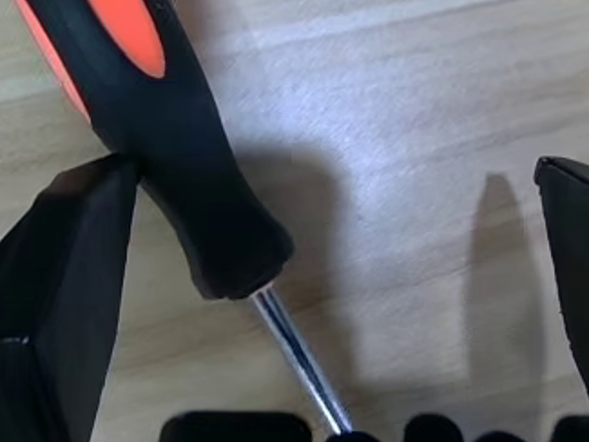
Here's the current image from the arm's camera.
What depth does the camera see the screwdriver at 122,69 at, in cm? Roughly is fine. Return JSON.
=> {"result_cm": 12}
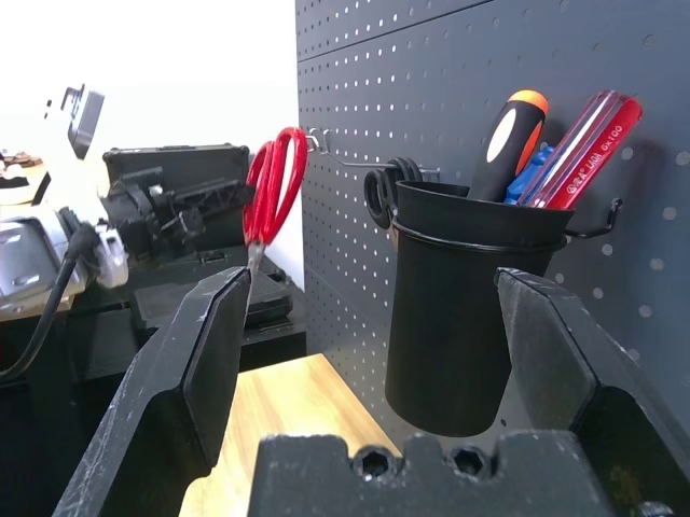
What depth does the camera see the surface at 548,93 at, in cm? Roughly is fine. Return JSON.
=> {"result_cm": 24}
